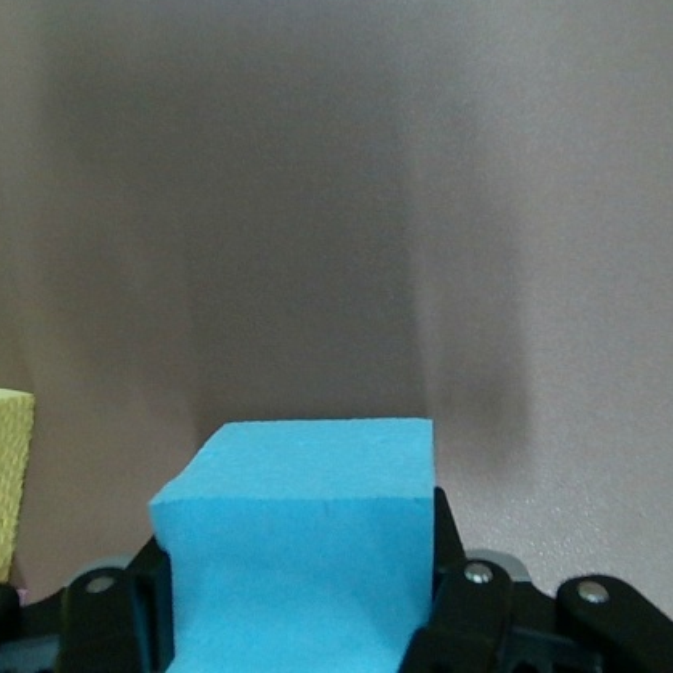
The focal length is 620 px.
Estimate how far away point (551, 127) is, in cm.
18.5
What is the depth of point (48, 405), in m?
0.195
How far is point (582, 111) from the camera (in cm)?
18.4
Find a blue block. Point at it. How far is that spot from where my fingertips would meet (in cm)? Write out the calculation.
Where the fingertips would meet: at (314, 516), depth: about 16.4 cm
Blue block: at (296, 524), depth: about 11.4 cm
Ahead = object depth - fingertip depth = 11.4 - 16.4 = -5.0 cm
Right of the fingertips: about 0.0 cm
Down from the fingertips: about -1.7 cm
Total distance = sqrt(ahead^2 + right^2 + down^2) = sqrt((-5.0)^2 + 0.0^2 + (-1.7)^2) = 5.3 cm
